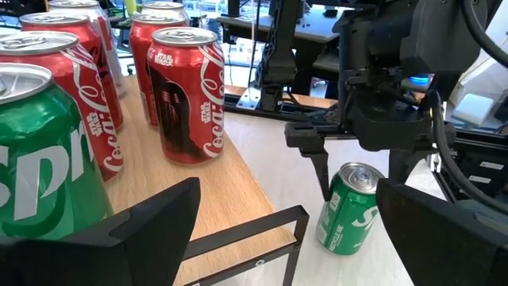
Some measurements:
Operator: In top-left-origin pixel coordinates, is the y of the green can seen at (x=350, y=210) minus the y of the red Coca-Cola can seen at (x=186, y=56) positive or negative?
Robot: Positive
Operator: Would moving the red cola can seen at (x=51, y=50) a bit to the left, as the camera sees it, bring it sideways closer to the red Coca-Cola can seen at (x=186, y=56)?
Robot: No
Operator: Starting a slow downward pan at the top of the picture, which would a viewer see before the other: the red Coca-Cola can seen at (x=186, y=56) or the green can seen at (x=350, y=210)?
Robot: The red Coca-Cola can
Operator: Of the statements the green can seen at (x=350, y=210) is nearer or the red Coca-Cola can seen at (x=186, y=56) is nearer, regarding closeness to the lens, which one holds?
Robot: The red Coca-Cola can is nearer
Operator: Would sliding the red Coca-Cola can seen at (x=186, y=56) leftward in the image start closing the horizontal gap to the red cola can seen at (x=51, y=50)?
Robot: Yes
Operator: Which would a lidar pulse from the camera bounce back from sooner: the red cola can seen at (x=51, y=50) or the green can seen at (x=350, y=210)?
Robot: The red cola can
